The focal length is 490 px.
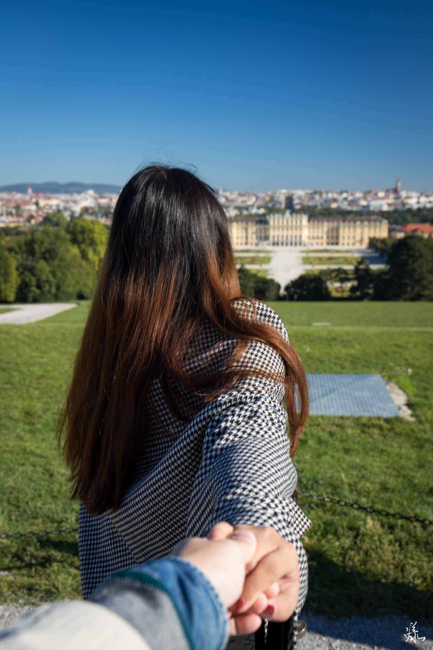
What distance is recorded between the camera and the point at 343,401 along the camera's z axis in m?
5.32

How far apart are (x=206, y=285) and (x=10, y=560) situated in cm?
242

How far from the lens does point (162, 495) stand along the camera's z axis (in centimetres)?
105

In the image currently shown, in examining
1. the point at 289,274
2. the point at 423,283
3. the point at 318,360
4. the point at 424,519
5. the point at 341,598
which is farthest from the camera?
the point at 289,274

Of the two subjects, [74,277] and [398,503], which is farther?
[74,277]

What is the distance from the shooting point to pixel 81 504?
1.46 m

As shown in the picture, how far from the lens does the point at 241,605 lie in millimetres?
614

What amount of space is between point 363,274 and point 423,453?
32.6 metres

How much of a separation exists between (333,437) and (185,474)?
3723mm

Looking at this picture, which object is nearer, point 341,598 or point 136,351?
point 136,351

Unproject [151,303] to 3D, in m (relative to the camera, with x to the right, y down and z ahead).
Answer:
(-0.16, -0.05, 1.16)

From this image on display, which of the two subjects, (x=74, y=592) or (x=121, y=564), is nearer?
(x=121, y=564)

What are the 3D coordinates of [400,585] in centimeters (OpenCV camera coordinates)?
(95, 134, 251)

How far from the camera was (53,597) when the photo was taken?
2490 mm

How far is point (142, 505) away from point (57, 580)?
6.23ft

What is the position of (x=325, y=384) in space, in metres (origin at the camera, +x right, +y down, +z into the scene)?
(1.33, 0.73, 5.93)

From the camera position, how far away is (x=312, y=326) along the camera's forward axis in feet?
40.5

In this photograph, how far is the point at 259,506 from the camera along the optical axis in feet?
2.44

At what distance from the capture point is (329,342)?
8.59 m

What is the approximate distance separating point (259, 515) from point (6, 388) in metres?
5.84

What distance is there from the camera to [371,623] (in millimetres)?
2275

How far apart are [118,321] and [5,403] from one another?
4.79 metres

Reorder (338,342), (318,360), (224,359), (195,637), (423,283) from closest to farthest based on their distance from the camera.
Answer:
(195,637)
(224,359)
(318,360)
(338,342)
(423,283)
